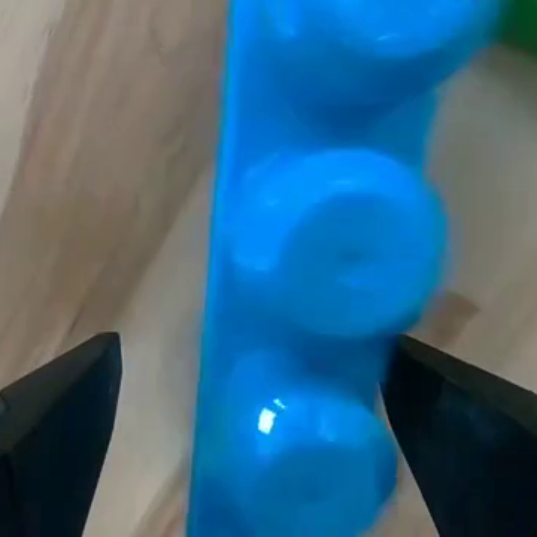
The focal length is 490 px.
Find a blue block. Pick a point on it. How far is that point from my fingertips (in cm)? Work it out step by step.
Where the fingertips would meet: pixel (255, 357), depth ≈ 11.0 cm
Blue block: pixel (327, 269), depth ≈ 7.5 cm
Ahead = object depth − fingertip depth = 7.5 − 11.0 = -3.5 cm
Right of the fingertips ≈ 0.8 cm
Down from the fingertips ≈ -2.0 cm
Total distance = √(ahead² + right² + down²) = √((-3.5)² + 0.8² + (-2.0)²) = 4.1 cm
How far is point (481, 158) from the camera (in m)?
0.11
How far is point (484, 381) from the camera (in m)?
0.08
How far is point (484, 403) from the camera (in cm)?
7.3
